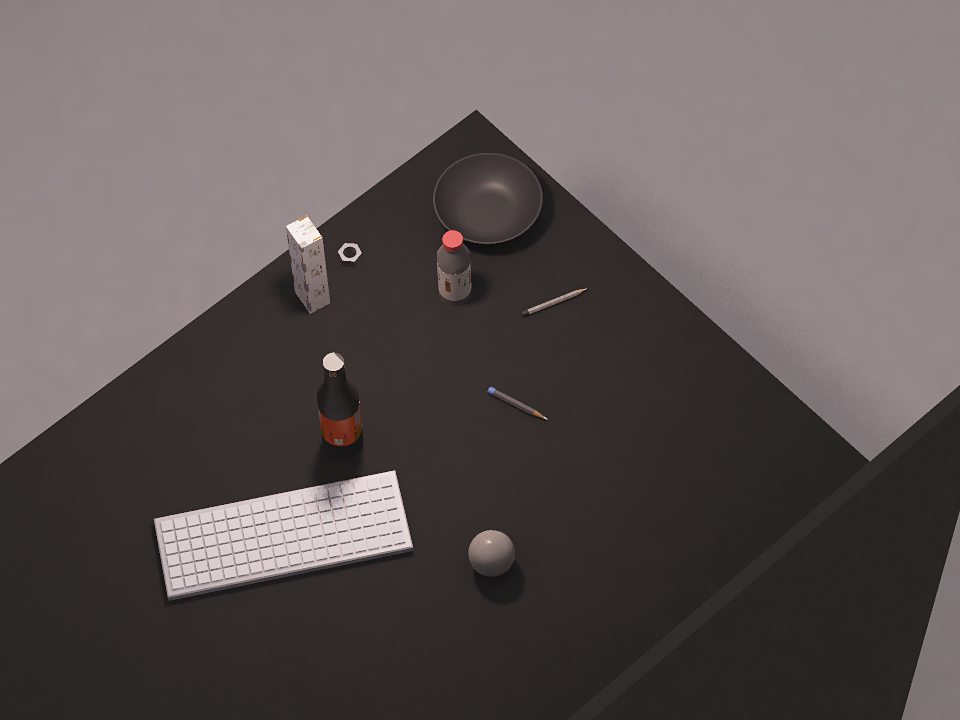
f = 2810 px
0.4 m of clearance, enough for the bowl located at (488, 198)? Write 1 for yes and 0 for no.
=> 1
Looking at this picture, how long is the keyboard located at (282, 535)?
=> approx. 0.36 m
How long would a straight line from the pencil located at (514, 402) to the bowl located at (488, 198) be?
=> approx. 0.37 m
